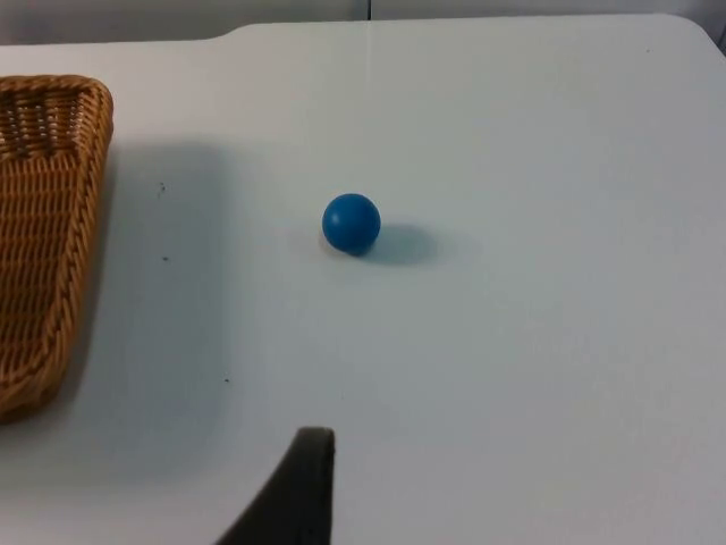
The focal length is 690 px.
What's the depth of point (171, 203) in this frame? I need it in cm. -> Around 52.3 cm.
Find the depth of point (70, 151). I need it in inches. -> Estimated at 21.3 in.
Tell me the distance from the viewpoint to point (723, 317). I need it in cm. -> The camera is 46.4 cm from point (723, 317).
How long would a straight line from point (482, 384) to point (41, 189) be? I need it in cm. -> Estimated: 35.2 cm.
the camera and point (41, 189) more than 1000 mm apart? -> Nope
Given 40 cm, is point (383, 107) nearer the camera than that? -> Nope
